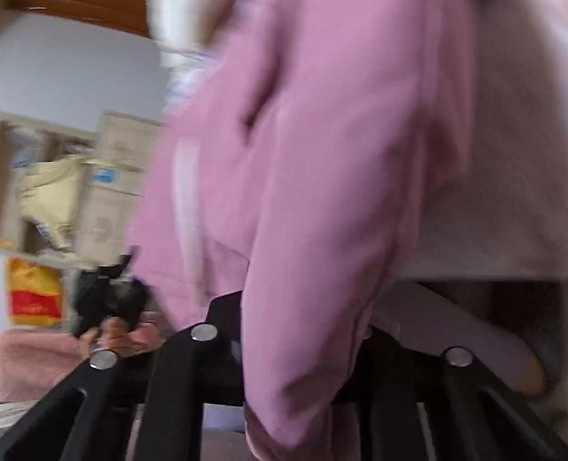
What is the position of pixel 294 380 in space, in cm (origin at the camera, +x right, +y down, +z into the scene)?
(0.2, 3.4, 6.9)

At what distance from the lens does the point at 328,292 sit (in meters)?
0.065

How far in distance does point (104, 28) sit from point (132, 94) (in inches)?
27.04

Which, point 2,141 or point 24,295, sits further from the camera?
point 2,141

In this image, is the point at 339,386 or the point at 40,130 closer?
the point at 339,386

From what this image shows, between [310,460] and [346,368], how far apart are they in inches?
1.27

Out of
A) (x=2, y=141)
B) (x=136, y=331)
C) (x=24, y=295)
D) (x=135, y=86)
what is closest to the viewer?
(x=136, y=331)

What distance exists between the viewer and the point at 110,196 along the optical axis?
1.410 m

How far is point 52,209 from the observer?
135.0 cm

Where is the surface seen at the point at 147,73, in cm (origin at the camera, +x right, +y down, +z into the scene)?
(-100.0, -111.3, 205.3)

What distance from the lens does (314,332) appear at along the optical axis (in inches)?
2.64

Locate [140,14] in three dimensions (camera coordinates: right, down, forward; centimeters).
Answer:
(-99.8, -144.6, 174.2)

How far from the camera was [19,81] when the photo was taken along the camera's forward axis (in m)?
1.595

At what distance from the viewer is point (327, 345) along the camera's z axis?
6.8cm

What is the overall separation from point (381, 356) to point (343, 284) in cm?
2.8

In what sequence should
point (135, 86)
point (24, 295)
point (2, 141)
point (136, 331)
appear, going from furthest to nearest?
point (135, 86)
point (2, 141)
point (24, 295)
point (136, 331)

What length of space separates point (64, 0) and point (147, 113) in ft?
3.688

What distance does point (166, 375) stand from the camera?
69 mm

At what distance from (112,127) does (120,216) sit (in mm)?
458

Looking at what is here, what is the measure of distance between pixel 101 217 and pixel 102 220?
0.019 metres

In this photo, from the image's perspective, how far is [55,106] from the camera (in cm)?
173.2

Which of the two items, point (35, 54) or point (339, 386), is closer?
point (339, 386)

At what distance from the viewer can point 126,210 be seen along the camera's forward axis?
4.720ft
